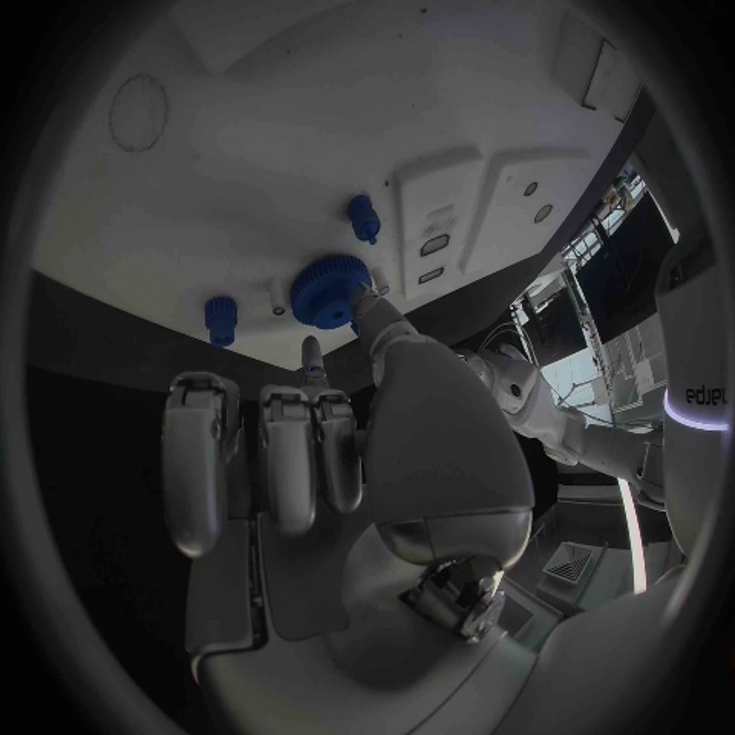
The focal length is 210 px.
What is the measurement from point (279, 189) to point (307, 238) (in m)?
0.032

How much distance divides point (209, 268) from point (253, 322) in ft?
0.195

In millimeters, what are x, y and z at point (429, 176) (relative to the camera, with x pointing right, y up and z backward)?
(34, 77, -84)

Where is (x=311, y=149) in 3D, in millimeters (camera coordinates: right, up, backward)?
(-21, 70, -63)

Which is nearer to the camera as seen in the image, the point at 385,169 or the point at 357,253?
the point at 385,169

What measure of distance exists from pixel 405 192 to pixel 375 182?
15 mm

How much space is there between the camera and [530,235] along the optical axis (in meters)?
0.159

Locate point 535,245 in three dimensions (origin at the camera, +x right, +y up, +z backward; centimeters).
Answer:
(21.5, 12.1, -18.6)

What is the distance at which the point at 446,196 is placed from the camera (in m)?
0.098

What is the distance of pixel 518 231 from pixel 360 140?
0.573 ft

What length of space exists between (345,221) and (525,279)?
388 mm

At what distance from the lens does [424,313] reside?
274mm

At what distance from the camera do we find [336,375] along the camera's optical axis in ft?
1.262

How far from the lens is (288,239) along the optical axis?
0.099 meters

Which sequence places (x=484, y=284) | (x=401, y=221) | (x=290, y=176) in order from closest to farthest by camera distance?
(x=290, y=176) < (x=401, y=221) < (x=484, y=284)

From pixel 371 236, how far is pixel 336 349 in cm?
18.4

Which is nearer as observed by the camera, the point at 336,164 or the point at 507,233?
the point at 336,164

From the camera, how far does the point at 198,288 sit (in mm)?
93

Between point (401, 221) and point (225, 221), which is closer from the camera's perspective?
point (225, 221)

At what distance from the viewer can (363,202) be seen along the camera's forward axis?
0.092 meters

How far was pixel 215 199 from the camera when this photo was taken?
2.42 inches

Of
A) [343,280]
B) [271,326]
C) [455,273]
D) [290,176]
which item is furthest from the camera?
[455,273]

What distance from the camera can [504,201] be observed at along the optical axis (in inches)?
4.30
